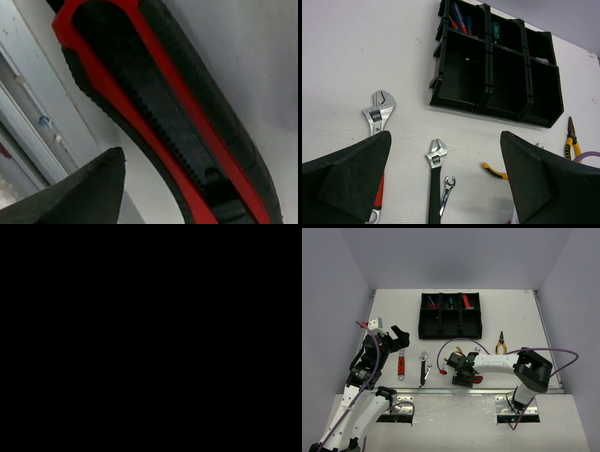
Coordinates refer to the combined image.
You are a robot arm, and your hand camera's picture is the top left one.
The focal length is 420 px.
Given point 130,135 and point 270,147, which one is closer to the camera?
point 130,135

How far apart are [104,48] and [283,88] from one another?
0.06 m

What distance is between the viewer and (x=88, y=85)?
121mm

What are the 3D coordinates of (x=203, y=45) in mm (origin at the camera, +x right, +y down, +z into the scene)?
(16, -20, 126)

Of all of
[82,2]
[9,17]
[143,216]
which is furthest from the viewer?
[143,216]

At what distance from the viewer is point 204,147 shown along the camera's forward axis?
13.5cm

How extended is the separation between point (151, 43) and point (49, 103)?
53 millimetres

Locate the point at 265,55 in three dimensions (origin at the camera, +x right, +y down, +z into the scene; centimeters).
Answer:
(3.6, -1.7, 12.7)

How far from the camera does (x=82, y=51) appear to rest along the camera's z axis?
113 mm

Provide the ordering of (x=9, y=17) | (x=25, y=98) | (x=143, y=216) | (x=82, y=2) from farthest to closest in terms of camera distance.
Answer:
(x=143, y=216) > (x=25, y=98) > (x=9, y=17) > (x=82, y=2)

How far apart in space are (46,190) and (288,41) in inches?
3.14

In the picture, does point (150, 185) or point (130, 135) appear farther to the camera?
point (150, 185)

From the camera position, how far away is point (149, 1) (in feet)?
0.34

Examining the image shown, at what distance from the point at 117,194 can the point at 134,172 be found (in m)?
0.03

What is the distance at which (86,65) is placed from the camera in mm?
116

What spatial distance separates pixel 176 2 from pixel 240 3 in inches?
0.71

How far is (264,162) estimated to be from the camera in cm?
15.7

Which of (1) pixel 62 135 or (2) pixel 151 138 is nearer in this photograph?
(2) pixel 151 138

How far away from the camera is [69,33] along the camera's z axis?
109 mm

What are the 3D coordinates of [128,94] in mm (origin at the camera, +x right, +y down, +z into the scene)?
(-5, -5, 122)

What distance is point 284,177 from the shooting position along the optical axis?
0.557ft

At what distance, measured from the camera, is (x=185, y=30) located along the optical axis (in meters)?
0.12
